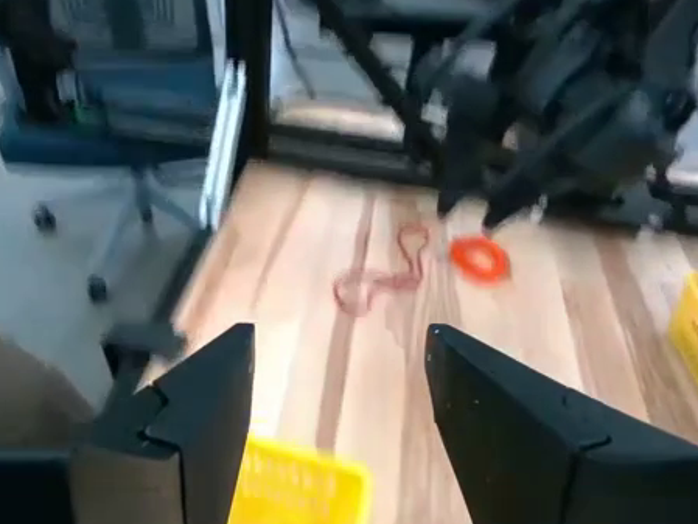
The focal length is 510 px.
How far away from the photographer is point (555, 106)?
1.047 ft

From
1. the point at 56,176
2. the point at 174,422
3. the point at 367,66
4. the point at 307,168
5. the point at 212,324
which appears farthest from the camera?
the point at 56,176

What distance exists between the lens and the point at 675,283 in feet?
1.640

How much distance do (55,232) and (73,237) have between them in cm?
7.2

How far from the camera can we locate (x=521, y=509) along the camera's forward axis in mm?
73

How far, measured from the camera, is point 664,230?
55.1 centimetres

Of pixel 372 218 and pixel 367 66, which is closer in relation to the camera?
pixel 367 66

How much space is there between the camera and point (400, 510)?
0.318 m

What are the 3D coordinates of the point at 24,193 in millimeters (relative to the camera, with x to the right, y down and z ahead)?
(-1157, -244, 1672)

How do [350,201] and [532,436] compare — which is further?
[350,201]

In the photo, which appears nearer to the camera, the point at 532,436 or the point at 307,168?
the point at 532,436

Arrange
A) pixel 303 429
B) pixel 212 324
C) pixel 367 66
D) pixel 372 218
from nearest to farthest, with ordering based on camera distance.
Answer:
pixel 303 429
pixel 212 324
pixel 367 66
pixel 372 218

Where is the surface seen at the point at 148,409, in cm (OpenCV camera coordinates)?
(-2.6, 1.9, 6.4)

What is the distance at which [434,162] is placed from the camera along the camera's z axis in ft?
1.736

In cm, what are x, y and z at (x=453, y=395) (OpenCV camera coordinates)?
(1.8, 2.4, 9.3)

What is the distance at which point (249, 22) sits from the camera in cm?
44.6

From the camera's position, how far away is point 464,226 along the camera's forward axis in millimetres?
523

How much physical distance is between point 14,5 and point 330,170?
1.149ft

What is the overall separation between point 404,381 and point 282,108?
1.286 ft

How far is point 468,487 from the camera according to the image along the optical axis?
0.088m

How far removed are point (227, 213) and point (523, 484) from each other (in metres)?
0.449

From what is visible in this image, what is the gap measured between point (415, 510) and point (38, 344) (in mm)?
1294

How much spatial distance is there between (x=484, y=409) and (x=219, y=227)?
0.424 meters
